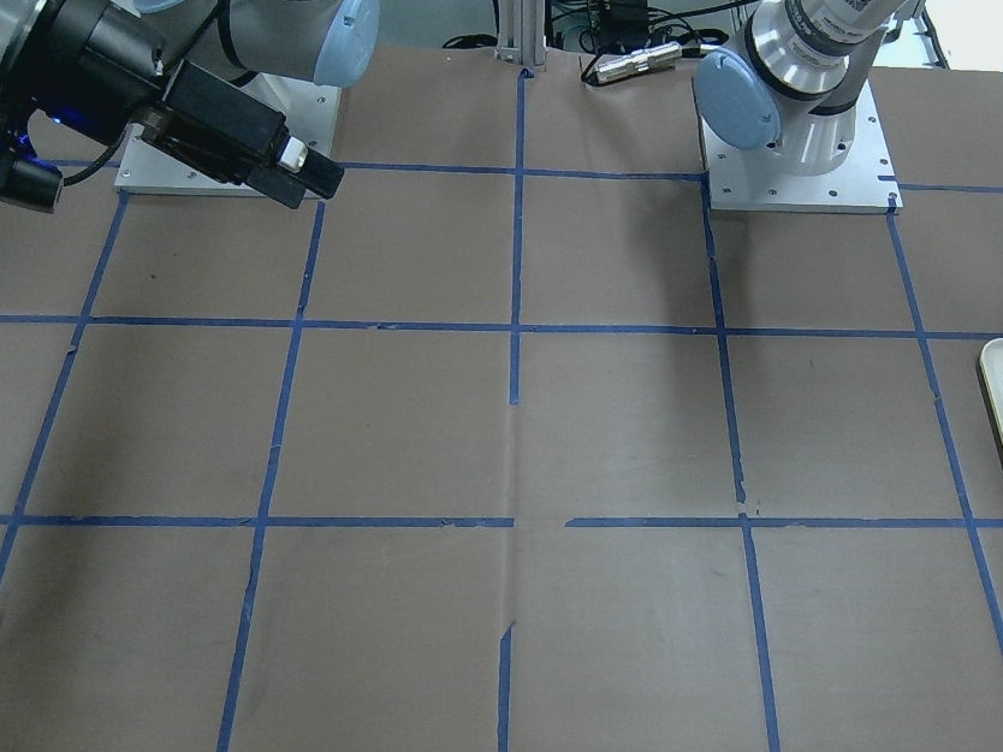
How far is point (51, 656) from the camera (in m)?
0.77
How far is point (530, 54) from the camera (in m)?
1.18
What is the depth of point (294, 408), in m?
0.91
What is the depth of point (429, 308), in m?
0.98
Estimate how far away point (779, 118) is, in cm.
89.9
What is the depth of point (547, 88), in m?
1.17
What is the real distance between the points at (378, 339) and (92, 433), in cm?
31.0
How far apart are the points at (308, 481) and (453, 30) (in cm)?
173.8
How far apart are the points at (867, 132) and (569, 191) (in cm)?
42.0
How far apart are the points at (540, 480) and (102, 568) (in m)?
0.43
